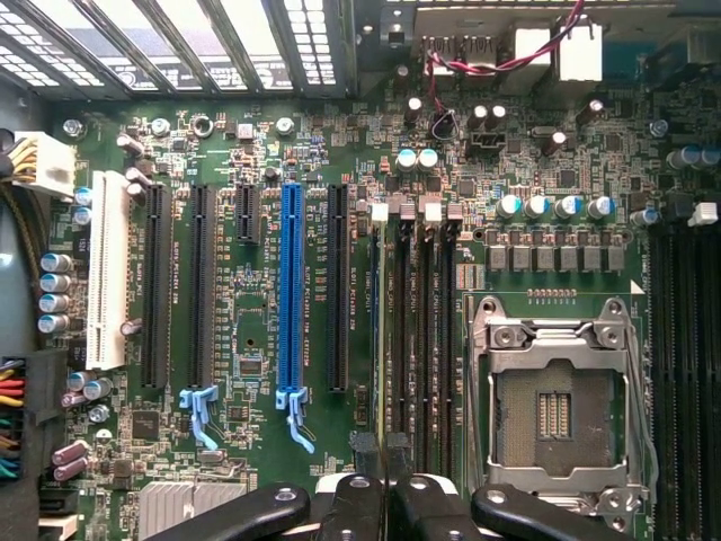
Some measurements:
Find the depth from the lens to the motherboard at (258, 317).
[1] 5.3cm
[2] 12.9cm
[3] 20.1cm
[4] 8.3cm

3

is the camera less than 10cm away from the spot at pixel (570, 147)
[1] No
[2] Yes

1

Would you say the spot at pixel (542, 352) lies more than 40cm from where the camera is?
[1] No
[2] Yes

1

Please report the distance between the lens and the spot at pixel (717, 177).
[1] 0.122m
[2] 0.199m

2

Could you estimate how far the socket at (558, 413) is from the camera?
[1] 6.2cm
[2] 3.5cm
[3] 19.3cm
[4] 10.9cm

3

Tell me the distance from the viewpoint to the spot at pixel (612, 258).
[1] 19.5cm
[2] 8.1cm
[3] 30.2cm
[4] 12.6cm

1

